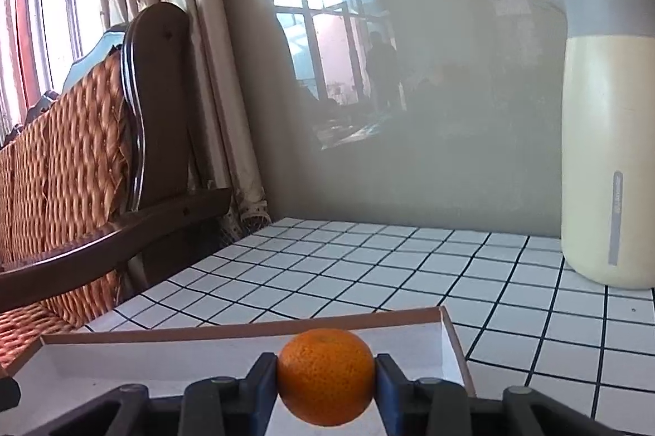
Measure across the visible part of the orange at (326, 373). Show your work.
True span ≈ 3.2 cm
Edges: (326, 328), (326, 426)
Span in pixels = 426 - 328 = 98 px
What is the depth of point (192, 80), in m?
0.62
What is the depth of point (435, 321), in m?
0.25
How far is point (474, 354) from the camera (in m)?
0.27
